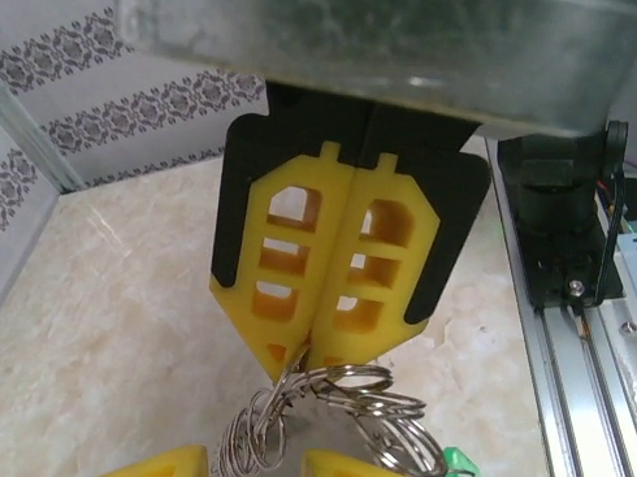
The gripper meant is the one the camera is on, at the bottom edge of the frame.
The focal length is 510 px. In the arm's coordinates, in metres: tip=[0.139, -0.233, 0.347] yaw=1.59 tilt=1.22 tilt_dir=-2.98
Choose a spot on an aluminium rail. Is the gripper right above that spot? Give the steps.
Aluminium rail: pixel (583, 399)
Spot straight below the gripper: below the picture
Error right in the picture: about 0.143 m
Error up in the picture: about 0.163 m
Picture right, in the arm's axes = (cos(yaw), sin(yaw)) = (cos(1.59), sin(1.59)) = (-0.019, 1.000)
Picture up, in the arm's axes = (-sin(yaw), cos(yaw)) = (-1.000, -0.019)
Move = error right * picture right + error up * picture up = 0.143 * (-0.019, 1.000) + 0.163 * (-1.000, -0.019) = (-0.166, 0.140) m
Goal = tip + move = (0.139, -0.233) + (-0.166, 0.140) = (-0.027, -0.093) m
Length of the move = sqrt((-0.166)^2 + 0.140^2) = 0.217 m
Lined up (within 0.02 m)? 0.217 >= 0.02, so no
